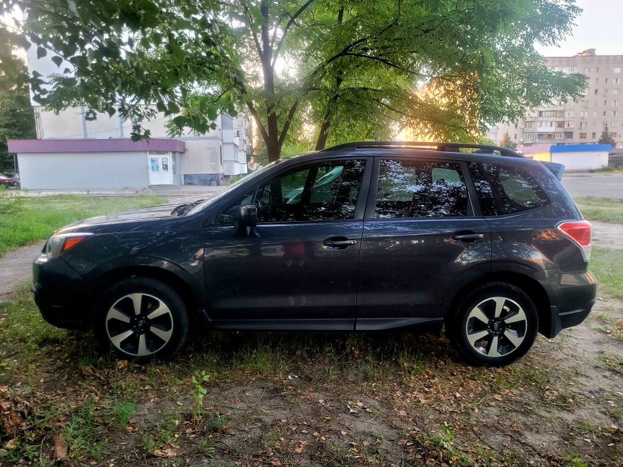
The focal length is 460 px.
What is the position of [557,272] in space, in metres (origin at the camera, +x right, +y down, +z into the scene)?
(2.04, 0.33, 3.82)

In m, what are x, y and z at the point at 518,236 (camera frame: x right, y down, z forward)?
(1.72, 0.02, 3.82)

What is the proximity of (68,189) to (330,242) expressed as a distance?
34503 millimetres

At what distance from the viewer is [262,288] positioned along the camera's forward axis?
3.73m

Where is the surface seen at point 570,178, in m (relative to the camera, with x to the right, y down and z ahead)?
(24.56, -5.24, 43.69)

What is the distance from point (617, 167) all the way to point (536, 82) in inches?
2948

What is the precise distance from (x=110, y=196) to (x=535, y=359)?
25696 mm

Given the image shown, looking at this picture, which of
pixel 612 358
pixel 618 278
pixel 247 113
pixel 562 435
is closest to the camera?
pixel 562 435

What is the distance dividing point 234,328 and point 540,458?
7.63 feet

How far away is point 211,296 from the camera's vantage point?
374 centimetres

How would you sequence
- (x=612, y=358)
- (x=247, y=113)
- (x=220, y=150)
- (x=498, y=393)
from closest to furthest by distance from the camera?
(x=498, y=393), (x=612, y=358), (x=247, y=113), (x=220, y=150)

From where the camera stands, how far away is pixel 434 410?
3.29 meters

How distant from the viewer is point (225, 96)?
26.6 feet

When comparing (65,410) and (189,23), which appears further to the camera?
(189,23)

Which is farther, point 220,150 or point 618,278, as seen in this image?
point 220,150

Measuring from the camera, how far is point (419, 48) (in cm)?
621

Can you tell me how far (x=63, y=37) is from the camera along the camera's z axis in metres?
3.78

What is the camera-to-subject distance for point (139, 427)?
298cm

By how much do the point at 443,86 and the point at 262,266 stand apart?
5.41 meters

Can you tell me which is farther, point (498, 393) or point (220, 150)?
point (220, 150)

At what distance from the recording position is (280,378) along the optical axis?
3711 mm

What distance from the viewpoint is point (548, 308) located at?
152 inches

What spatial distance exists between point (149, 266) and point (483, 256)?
2.71 metres
